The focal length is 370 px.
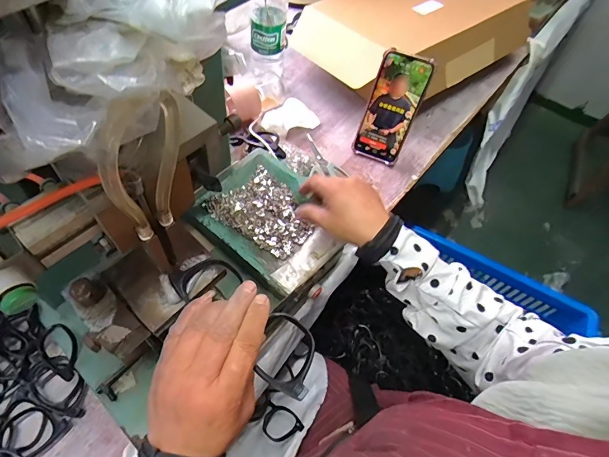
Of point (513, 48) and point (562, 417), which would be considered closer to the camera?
point (562, 417)

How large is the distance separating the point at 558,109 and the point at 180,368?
2.302 m

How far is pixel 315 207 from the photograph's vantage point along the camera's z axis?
443 mm

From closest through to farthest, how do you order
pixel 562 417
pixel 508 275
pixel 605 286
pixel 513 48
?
pixel 562 417 < pixel 513 48 < pixel 508 275 < pixel 605 286

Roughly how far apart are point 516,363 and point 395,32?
99.2 centimetres

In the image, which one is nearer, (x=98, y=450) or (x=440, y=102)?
(x=98, y=450)

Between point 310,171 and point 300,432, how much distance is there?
1.252ft

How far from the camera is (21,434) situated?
14.99 inches

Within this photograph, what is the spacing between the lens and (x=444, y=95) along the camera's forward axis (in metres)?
0.773

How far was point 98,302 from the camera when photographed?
0.280 m

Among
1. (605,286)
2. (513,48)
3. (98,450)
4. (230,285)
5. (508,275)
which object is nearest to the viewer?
(98,450)

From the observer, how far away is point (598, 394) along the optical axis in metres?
0.242

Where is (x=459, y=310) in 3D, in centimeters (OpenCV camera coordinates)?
(15.5, 8.2, 39.1)

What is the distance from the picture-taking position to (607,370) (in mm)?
254

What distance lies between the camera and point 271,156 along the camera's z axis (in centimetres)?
54.9

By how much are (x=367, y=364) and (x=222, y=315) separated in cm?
56.8

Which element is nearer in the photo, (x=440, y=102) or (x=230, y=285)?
(x=230, y=285)

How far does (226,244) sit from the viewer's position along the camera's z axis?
459 mm

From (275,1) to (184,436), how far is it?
0.689m

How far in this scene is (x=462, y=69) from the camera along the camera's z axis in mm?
802

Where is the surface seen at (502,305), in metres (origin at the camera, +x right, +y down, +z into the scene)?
(0.203, 0.079, 0.404)

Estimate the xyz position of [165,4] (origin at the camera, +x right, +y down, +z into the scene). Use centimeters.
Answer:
(-4.7, -7.5, 12.3)

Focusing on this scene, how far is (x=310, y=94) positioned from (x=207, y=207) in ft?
1.230
